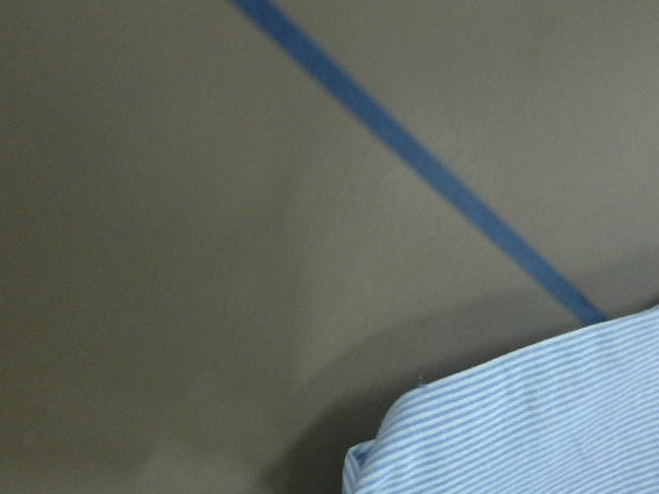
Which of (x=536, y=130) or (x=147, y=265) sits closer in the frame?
(x=147, y=265)

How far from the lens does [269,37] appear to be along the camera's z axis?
0.674 feet

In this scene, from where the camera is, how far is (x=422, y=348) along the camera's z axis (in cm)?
21.7

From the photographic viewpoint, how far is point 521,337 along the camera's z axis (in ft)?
0.787

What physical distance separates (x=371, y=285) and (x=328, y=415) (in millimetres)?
52

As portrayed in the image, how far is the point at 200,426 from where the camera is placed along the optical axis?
0.177 m

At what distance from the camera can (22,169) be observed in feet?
0.537

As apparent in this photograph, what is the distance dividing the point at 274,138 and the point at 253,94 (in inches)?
0.70

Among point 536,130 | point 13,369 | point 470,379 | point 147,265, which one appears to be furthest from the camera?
point 536,130

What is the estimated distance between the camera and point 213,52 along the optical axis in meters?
0.196

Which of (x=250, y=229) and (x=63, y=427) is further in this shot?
(x=250, y=229)

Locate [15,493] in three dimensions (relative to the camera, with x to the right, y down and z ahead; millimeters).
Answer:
(-91, 71, 152)

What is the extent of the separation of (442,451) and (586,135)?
17.7cm

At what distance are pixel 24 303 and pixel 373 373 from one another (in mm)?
122

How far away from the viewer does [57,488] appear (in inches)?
6.17

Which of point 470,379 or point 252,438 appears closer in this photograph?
point 252,438

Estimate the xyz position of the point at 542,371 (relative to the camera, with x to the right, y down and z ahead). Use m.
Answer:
(0.087, 0.051, 0.224)

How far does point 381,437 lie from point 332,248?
0.230 feet

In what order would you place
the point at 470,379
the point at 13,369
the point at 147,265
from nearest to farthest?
the point at 13,369 < the point at 147,265 < the point at 470,379

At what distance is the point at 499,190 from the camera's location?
9.66 inches

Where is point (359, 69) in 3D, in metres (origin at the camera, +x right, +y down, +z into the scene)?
(0.012, -0.072, 0.221)

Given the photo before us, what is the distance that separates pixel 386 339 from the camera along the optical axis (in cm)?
21.1

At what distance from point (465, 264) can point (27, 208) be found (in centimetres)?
16.7
